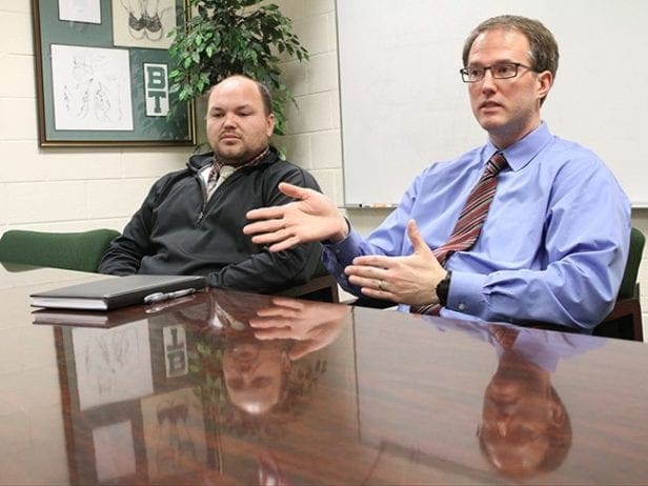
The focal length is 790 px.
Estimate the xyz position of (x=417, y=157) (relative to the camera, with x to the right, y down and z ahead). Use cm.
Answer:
(42, -38, 351)

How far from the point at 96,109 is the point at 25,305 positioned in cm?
260

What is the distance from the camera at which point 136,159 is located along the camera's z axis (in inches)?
161

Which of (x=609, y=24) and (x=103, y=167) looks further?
(x=103, y=167)

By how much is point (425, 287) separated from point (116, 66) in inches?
111

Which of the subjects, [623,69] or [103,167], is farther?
[103,167]

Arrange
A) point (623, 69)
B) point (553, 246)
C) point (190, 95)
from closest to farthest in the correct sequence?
point (553, 246) < point (623, 69) < point (190, 95)

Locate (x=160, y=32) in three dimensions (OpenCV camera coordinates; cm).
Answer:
(-87, -112, 416)

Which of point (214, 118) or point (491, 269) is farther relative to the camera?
point (214, 118)

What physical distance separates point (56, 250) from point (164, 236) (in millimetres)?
366

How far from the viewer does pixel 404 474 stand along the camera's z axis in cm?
56

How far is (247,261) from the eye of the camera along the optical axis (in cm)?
235

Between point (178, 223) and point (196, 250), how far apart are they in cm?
17

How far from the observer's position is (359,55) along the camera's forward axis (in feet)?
12.2

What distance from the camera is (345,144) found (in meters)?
3.85

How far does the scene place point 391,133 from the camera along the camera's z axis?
142 inches

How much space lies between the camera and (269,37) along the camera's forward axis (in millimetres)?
3936

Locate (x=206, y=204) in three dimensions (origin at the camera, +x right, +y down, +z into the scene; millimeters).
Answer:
(-395, -129, 2650)

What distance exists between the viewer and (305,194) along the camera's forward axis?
5.59ft

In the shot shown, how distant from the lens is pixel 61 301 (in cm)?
145

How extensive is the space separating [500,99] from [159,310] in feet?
3.39

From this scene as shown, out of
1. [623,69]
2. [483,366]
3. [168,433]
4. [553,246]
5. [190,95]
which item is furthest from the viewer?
[190,95]

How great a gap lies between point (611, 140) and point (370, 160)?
122 cm
